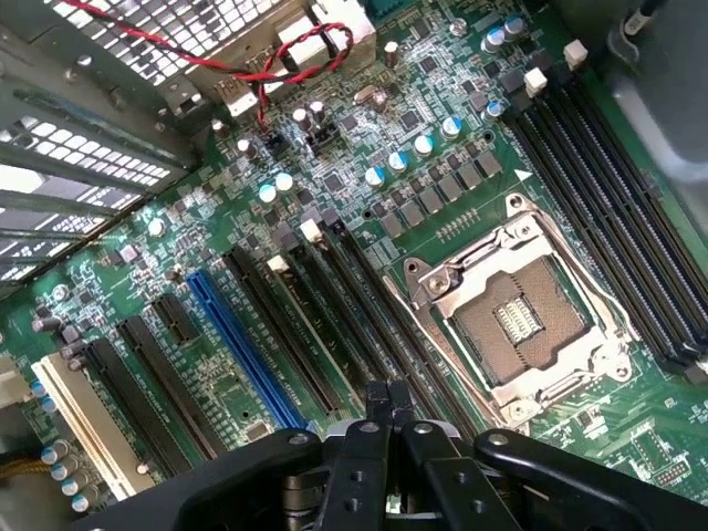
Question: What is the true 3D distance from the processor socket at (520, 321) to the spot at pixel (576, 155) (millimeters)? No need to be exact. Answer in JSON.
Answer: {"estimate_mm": 80}

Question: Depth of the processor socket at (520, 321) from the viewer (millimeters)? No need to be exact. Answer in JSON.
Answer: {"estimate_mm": 203}

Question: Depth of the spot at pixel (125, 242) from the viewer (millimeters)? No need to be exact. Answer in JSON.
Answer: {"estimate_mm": 211}

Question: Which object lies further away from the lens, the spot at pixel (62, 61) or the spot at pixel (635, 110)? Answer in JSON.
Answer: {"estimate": "spot at pixel (635, 110)"}

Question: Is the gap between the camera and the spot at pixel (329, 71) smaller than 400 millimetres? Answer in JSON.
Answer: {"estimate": true}

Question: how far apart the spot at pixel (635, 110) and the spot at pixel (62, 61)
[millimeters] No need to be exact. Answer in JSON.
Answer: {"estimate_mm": 224}

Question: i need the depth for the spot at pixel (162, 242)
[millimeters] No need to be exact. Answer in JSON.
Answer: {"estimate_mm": 210}

